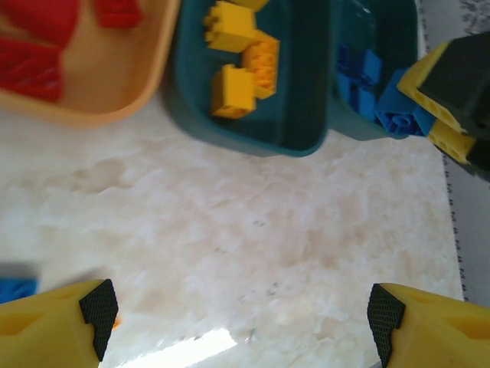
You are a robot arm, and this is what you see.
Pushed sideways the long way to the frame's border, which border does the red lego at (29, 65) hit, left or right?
right
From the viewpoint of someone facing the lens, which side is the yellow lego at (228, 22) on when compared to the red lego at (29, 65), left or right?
left
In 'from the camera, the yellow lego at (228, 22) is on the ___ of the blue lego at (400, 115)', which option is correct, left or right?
left
